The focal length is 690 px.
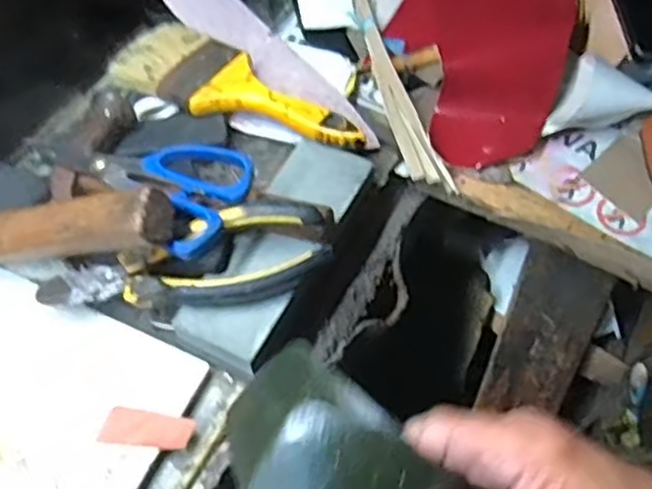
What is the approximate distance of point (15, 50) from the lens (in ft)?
1.956

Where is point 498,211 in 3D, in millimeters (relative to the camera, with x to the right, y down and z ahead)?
(134, -26, 544)

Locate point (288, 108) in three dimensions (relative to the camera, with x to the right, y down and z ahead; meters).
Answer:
(-0.029, -0.101, 0.517)

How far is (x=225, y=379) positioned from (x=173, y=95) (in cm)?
22.5

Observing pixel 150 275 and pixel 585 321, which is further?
pixel 585 321

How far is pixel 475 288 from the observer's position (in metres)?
0.770

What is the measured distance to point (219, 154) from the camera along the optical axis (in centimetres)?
45.2

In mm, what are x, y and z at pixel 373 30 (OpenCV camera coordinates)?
(39, -184, 597)

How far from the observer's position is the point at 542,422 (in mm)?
304

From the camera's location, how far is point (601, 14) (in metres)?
0.564

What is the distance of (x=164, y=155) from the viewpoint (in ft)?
1.494

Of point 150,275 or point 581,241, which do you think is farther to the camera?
point 581,241

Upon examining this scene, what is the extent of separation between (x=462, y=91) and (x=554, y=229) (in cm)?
14.8

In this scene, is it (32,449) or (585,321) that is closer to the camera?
(32,449)

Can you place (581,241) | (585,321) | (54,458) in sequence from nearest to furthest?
(54,458), (581,241), (585,321)

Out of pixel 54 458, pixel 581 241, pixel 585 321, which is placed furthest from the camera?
pixel 585 321

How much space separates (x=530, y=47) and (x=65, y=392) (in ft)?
1.429

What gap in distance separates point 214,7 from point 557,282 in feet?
1.384

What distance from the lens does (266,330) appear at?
436 millimetres

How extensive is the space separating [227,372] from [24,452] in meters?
0.130

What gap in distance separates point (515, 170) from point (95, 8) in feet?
1.312

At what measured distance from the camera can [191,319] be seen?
17.28 inches

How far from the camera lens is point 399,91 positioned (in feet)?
1.866
